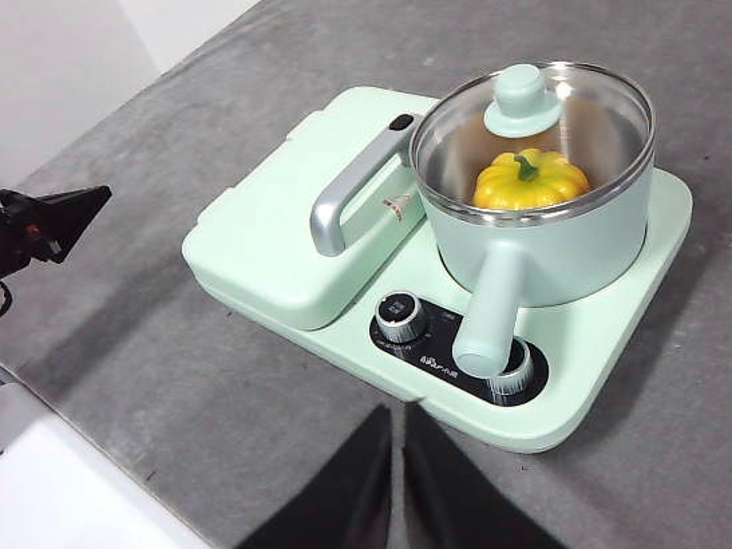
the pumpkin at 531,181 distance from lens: 0.415 metres
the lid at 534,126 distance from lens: 0.371 metres
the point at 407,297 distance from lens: 0.421 metres
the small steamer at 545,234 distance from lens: 0.356 metres
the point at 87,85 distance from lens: 1.515 metres
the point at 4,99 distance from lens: 1.387 metres
